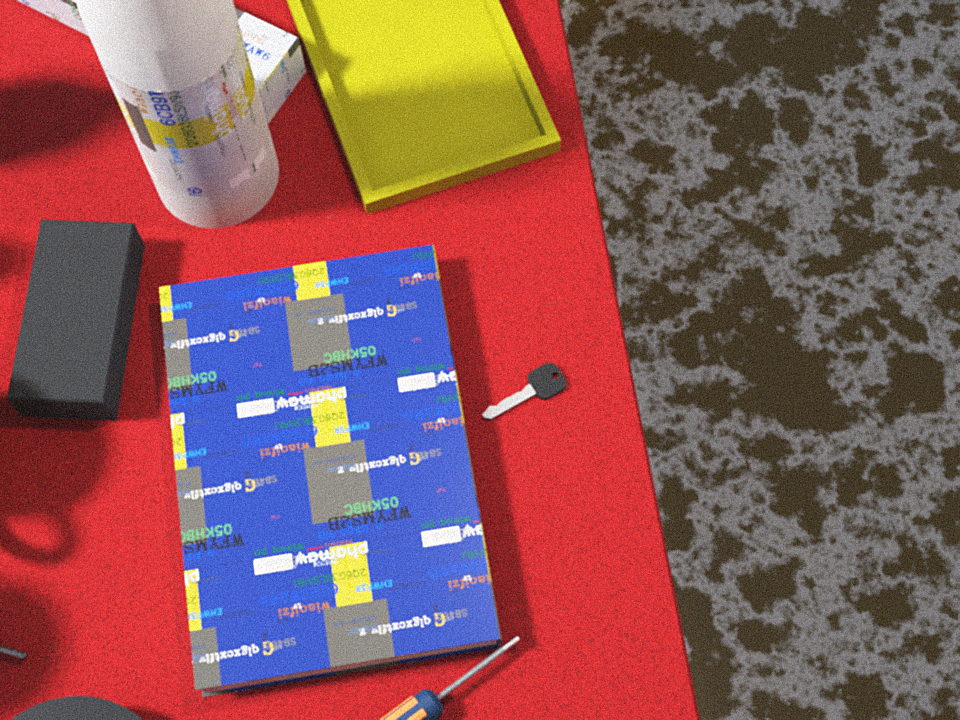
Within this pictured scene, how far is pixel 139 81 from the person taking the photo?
786 mm

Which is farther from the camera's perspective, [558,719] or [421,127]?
[421,127]

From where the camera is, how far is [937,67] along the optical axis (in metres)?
1.984

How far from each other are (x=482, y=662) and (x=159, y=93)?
1.130 feet

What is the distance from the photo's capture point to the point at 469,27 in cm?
98.0

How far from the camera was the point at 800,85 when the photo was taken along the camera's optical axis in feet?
6.491

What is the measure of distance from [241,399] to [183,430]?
0.037 meters

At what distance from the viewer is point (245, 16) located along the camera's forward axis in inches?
37.23

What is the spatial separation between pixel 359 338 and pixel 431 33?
0.226 m

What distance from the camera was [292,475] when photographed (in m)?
0.844

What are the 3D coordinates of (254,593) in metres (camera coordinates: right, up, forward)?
(-0.121, -0.125, 0.818)

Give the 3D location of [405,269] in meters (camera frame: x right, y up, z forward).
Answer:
(-0.044, 0.053, 0.893)

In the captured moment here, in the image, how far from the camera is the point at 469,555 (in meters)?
0.824

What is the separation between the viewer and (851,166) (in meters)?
1.929

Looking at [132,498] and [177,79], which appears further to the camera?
[132,498]

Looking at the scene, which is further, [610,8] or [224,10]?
[610,8]

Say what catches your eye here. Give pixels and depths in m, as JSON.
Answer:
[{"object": "book", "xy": [323, 473], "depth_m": 0.844}]

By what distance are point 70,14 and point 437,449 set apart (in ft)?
1.252
